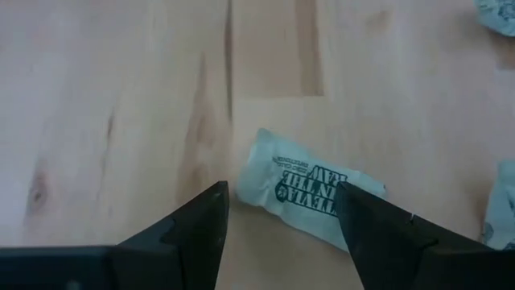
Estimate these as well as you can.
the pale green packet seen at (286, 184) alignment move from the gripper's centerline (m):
0.001 to the right, then 0.003 up
